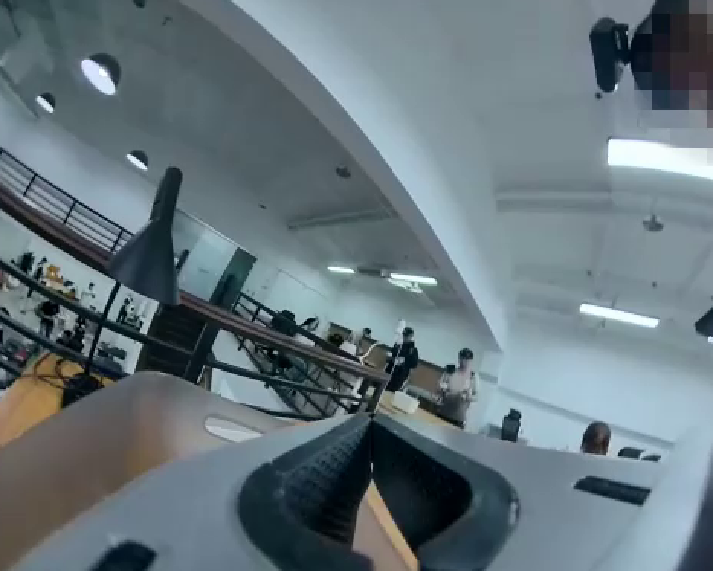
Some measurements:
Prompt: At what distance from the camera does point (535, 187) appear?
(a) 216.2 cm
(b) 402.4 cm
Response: a

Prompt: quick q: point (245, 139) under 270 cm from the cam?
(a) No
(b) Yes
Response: a

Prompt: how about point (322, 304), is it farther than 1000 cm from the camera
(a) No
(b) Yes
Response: a

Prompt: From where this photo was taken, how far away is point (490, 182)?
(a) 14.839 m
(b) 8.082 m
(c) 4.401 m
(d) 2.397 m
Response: d

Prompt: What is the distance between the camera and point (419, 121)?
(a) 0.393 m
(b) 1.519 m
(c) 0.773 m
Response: b

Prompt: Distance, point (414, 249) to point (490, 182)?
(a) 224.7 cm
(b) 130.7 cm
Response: a

